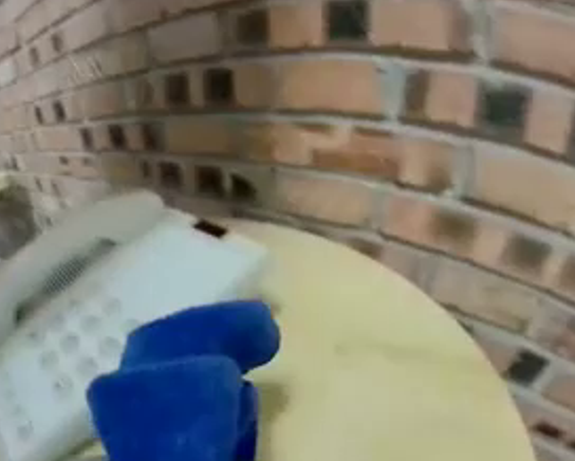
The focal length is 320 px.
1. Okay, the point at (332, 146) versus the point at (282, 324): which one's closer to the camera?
It looks like the point at (282, 324) is nearer.
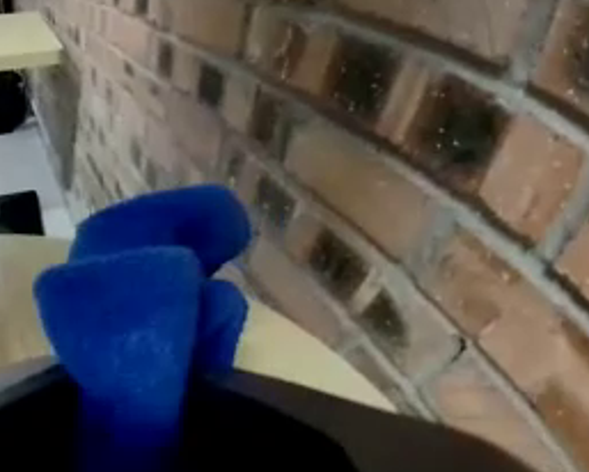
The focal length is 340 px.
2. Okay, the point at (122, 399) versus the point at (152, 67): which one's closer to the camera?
It looks like the point at (122, 399) is nearer.
